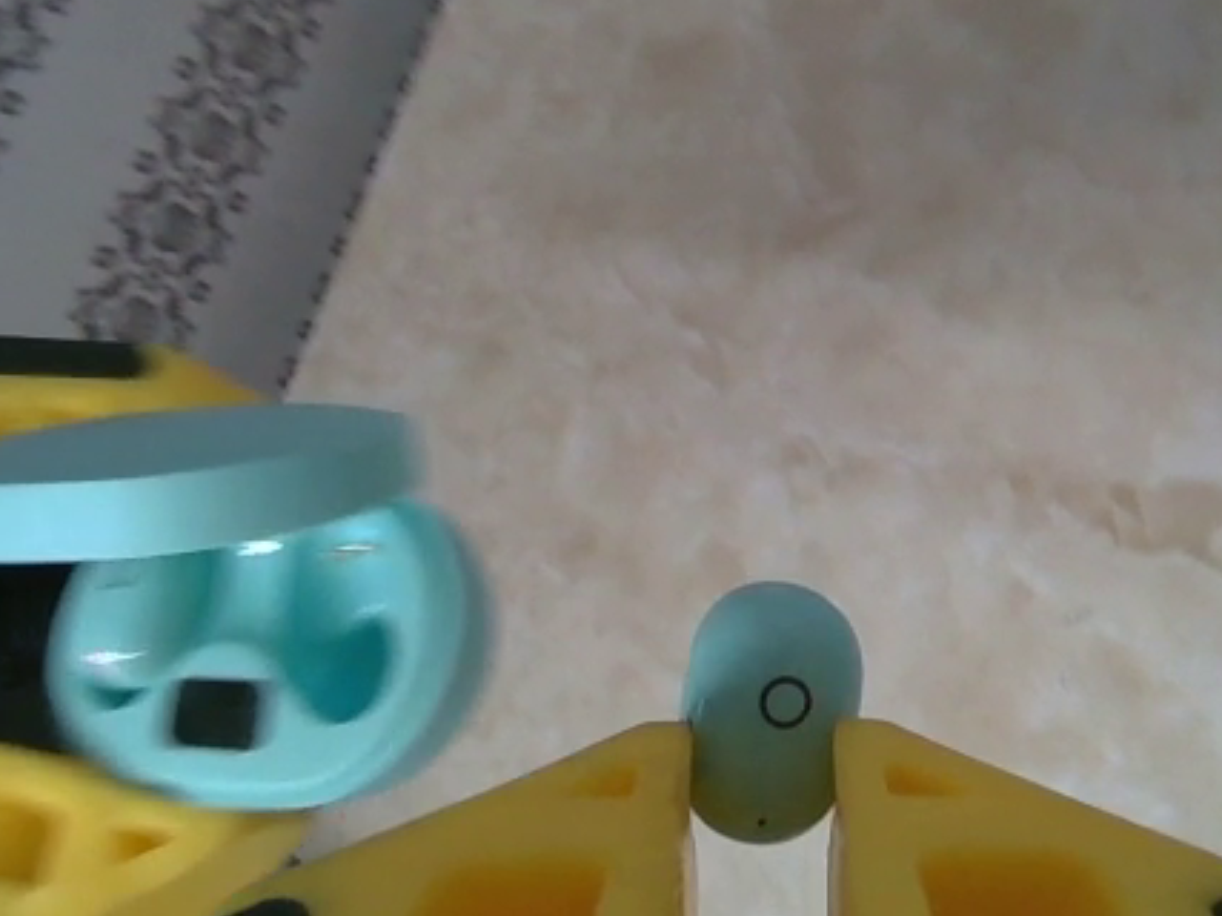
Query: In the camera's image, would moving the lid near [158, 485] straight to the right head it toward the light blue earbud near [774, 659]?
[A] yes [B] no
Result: [A]
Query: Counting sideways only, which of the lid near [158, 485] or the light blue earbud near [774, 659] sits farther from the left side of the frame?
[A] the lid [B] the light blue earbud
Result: [B]
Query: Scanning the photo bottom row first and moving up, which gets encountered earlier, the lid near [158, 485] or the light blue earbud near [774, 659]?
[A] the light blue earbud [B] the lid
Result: [A]
